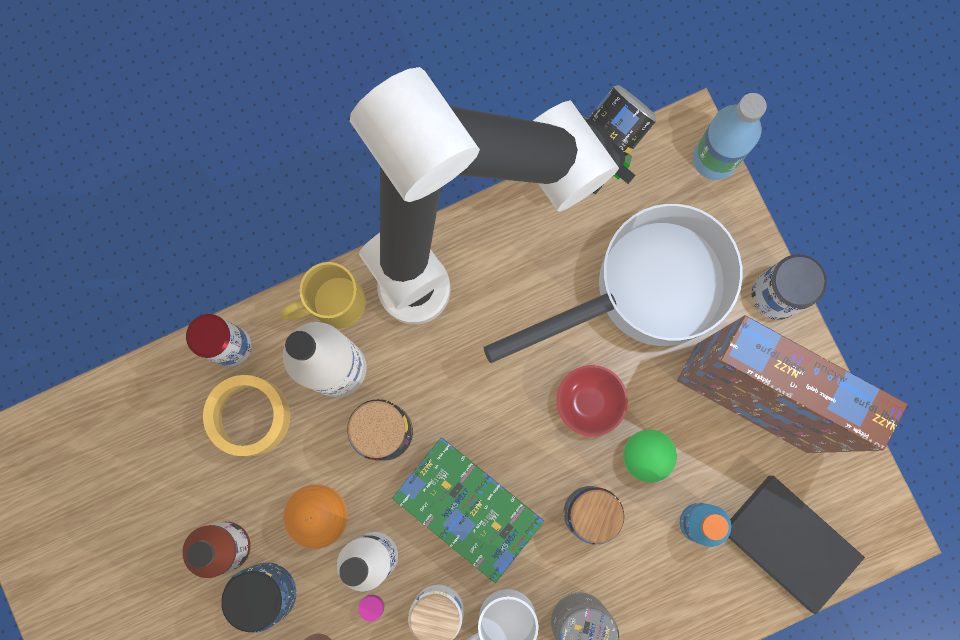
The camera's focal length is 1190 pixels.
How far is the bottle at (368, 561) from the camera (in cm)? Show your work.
True span ≈ 5.6 cm
Endpoints: (350, 543), (384, 578)
Apparent span = √((384 - 350)² + (578 - 543)²) = 49 px
Depth = focal length × true span / apparent span = 1190 × 5.6 / 49 = 136.0 cm
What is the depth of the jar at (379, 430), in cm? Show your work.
True span ≈ 7.9 cm
Endpoints: (347, 430), (412, 430)
Apparent span = 412 - 347 = 65 px
Depth = focal length × true span / apparent span = 1190 × 7.9 / 65 = 144.6 cm
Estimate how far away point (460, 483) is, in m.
1.46
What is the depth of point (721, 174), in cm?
153.6
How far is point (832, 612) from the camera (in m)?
2.12
